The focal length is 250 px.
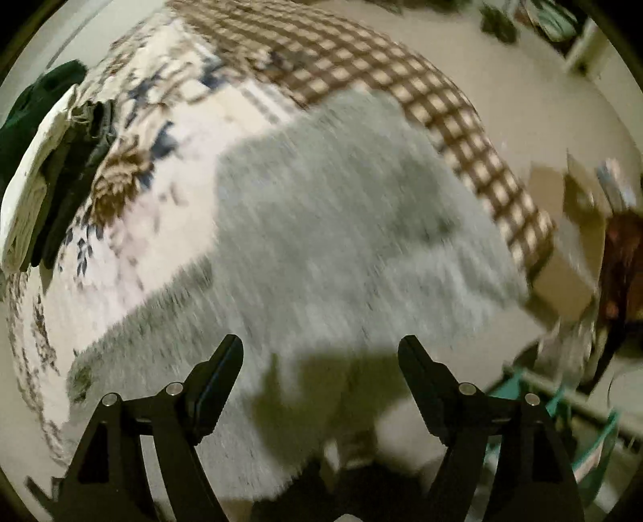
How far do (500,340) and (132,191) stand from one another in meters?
0.392

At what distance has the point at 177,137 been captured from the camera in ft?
0.643

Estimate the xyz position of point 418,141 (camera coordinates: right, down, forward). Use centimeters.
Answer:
(8.2, -10.9, 17.3)

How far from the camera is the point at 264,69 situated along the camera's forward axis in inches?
7.53

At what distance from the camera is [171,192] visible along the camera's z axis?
194 millimetres

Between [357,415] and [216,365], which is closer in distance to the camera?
[216,365]

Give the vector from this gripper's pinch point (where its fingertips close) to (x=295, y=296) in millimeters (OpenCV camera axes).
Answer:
(-20, -20, 51)

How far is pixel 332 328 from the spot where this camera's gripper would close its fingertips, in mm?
47

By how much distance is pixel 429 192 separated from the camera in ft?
0.562

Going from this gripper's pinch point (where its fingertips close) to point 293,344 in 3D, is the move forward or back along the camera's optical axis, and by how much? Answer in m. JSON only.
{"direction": "forward", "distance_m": 0.050}

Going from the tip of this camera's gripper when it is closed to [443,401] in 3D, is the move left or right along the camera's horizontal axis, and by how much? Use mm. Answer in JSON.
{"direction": "right", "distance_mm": 36}

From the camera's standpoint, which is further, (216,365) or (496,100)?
(496,100)

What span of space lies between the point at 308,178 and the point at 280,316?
108 mm

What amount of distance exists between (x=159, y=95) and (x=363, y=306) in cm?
35.3

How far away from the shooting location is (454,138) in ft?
0.577

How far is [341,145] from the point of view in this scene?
0.180 meters

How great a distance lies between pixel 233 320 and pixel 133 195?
0.601 ft

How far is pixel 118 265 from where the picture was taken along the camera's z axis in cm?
20.4

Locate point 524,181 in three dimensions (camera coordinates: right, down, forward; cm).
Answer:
(20.3, -9.1, 17.1)

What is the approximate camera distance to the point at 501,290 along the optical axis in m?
0.163

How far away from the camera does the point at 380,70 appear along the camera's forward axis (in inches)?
7.11

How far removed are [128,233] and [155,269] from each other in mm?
62

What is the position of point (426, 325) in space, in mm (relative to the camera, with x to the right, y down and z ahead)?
(77, 38, 166)

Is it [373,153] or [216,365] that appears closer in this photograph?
[216,365]

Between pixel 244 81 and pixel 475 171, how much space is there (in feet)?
0.798
